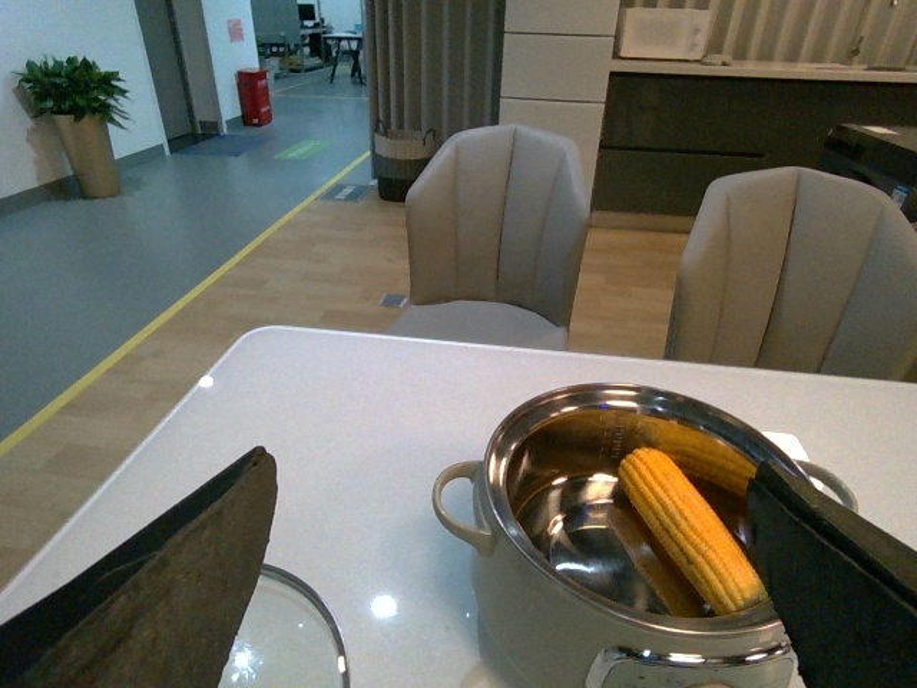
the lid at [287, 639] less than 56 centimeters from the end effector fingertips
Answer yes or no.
Yes.
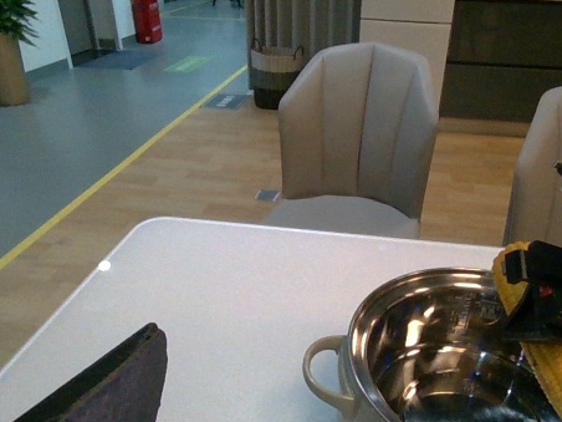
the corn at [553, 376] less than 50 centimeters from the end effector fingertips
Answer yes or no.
Yes.
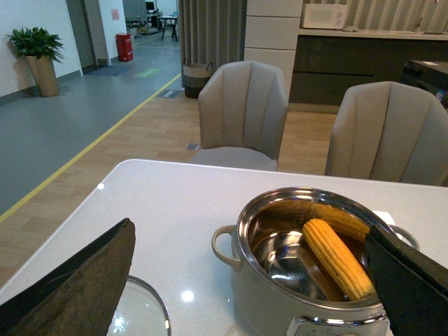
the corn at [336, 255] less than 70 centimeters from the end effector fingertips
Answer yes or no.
Yes.
